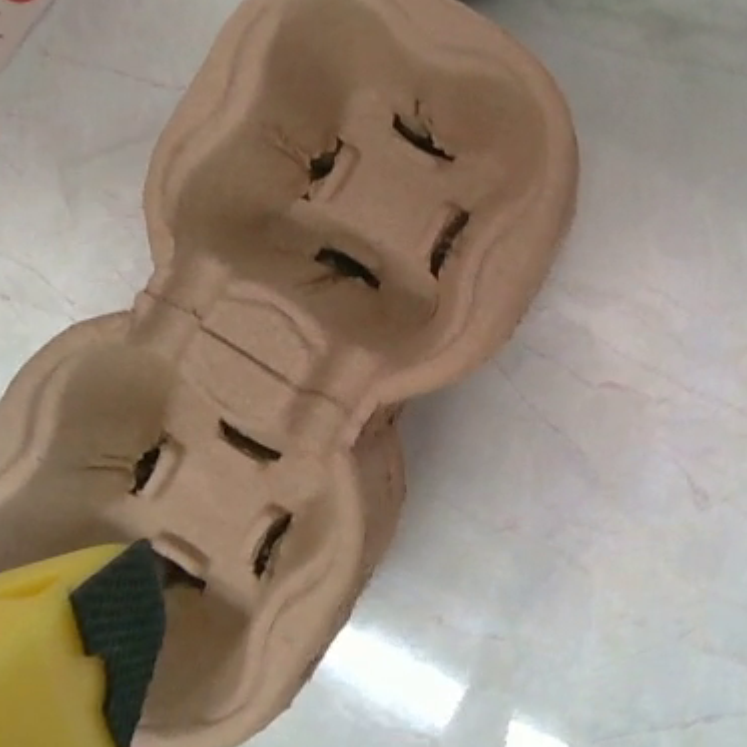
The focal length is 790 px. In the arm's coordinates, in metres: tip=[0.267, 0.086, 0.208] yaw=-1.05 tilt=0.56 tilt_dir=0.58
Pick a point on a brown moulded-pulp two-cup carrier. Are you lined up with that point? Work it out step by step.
Brown moulded-pulp two-cup carrier: at (359, 199)
Where the gripper would land: (517, 438)
Offset right in the picture ≈ -0.049 m
Offset up in the picture ≈ 0.079 m
Picture right, in the arm's axes = (cos(yaw), sin(yaw)) = (cos(-1.05), sin(-1.05)) = (0.498, -0.867)
Picture up, in the arm's axes = (-sin(yaw), cos(yaw)) = (0.867, 0.498)
Move = offset right × picture right + offset up × picture up = -0.049 × (0.498, -0.867) + 0.079 × (0.867, 0.498) = (0.044, 0.082) m
New position = tip + move = (0.267, 0.086) + (0.044, 0.082) = (0.311, 0.168) m
Length of the move = √(0.044² + 0.082²) = 0.093 m
Lined up (within 0.02 m)? 0.093 ≥ 0.02, so no
